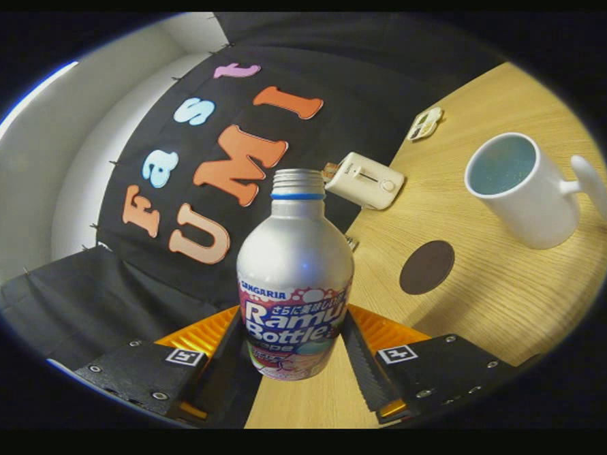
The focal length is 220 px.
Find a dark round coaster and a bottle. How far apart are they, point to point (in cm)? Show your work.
Dark round coaster: at (429, 263), depth ≈ 29.4 cm
Bottle: at (296, 267), depth ≈ 10.1 cm
Difference across the image ≈ 22.5 cm
Depth difference = 29.4 - 10.1 = 19.3 cm
Total distance = √(difference across the image² + depth difference²) = √(22.5² + 19.3²) = 29.6 cm
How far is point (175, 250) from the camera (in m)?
1.03
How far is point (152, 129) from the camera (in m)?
0.86
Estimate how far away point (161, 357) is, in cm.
6.8
